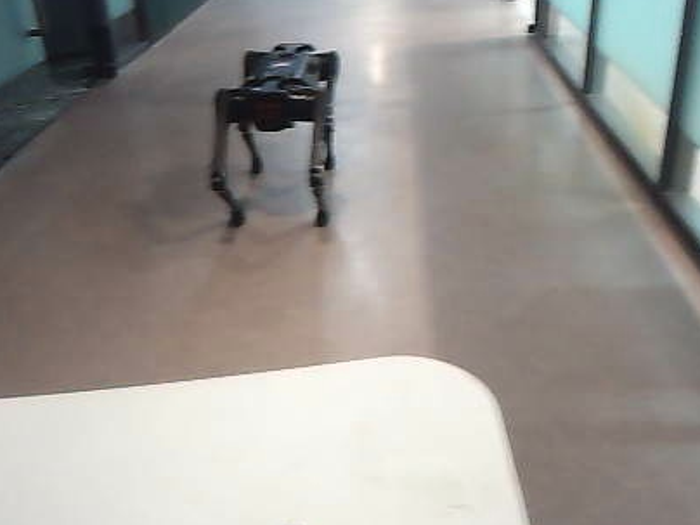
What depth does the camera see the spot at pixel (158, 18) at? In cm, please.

Depth: 483.0 centimeters.

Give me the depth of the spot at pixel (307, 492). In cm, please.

It's 33.4 centimeters away.

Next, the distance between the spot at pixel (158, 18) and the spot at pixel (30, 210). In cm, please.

Best guess: 257.9 centimeters.

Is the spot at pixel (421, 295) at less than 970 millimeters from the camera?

No.

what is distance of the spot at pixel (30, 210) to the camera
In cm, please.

261.4 centimeters, roughly.

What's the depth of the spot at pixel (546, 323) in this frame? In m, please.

1.840 meters, roughly.

